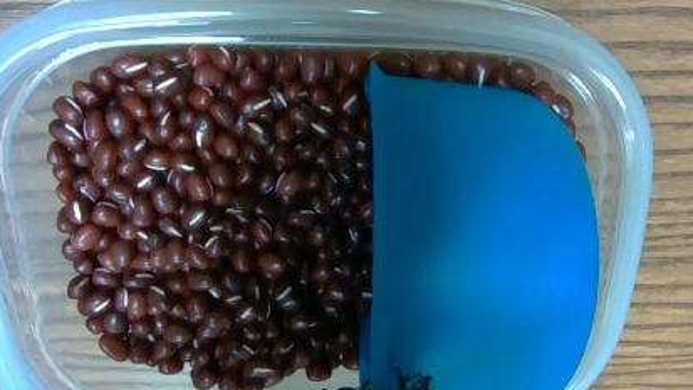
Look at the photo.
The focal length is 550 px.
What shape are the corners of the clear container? Rounded
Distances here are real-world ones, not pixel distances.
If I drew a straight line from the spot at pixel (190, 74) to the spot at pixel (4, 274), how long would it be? It's about 6.2 centimetres.
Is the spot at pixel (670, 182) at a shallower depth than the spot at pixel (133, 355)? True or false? False.
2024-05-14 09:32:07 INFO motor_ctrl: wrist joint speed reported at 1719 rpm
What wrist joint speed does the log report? The log reports a wrist joint speed of 1719 rpm.
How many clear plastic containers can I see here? Just one
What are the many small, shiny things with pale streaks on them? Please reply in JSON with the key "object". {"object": "beans"}
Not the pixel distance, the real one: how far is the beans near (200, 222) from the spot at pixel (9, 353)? About 5.1 centimetres, straight-line.
